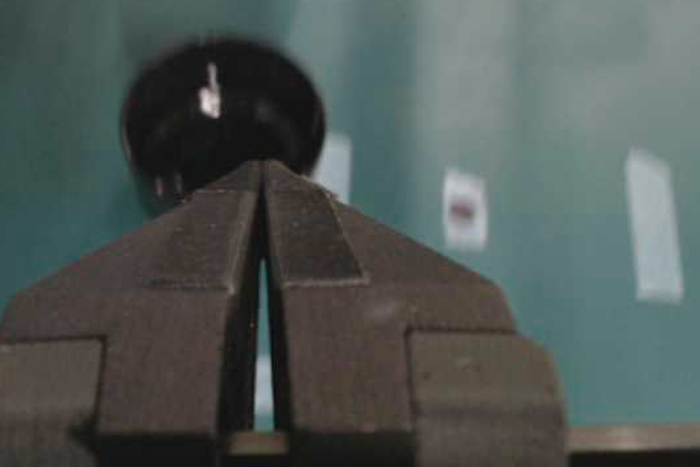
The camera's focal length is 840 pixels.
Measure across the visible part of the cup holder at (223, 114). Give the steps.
Physical span ≈ 7.2 cm
Edge pixels: (123, 139), (316, 91)
Span in pixels = √((316 - 123)² + (139 - 91)²) = 199 px
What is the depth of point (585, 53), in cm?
38.5
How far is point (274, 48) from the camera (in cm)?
30.6
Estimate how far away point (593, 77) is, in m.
0.38
